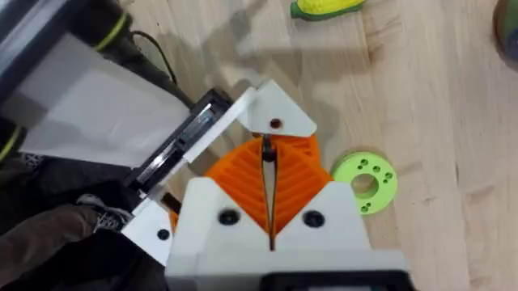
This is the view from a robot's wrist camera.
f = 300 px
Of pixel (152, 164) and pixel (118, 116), pixel (152, 164) is lower.
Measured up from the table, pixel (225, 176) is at 0.270m.
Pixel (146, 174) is 0.196m above the table.
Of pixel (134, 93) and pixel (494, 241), pixel (494, 241) is lower.
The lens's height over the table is 0.396m.
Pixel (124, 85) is 0.250m above the table.
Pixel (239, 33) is 0.000m above the table.
